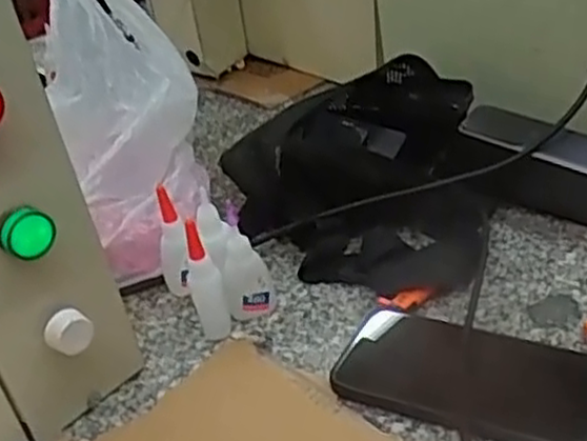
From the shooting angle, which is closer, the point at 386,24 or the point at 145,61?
the point at 145,61

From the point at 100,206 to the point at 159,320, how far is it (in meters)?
0.110

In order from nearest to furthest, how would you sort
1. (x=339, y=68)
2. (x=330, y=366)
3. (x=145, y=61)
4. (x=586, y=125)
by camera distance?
1. (x=330, y=366)
2. (x=586, y=125)
3. (x=145, y=61)
4. (x=339, y=68)

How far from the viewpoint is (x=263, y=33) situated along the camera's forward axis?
3.207 feet

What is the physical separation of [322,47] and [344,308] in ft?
1.491

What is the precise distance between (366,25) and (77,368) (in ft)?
1.688

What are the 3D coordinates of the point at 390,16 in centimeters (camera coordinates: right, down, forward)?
(10.3, -21.6, 81.2)

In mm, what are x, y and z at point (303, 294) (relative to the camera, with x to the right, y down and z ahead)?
(8, 56, 586)

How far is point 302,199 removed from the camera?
0.616 meters

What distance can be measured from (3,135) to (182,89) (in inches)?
12.70

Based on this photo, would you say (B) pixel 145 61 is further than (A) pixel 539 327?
Yes

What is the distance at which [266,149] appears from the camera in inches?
24.72

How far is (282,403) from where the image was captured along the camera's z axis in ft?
1.600

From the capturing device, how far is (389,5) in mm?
809

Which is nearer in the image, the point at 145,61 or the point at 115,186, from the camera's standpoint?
the point at 115,186

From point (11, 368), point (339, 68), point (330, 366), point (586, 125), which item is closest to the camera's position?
point (11, 368)

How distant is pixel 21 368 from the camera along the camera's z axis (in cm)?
47.3

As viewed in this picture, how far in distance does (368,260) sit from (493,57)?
0.275 metres

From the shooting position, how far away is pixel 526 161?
0.597 meters

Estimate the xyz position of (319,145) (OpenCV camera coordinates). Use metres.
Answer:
(0.021, -0.059, 0.613)

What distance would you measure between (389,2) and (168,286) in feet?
1.298

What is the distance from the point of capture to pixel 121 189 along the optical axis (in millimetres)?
656

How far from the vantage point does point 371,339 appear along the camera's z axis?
1.676 ft
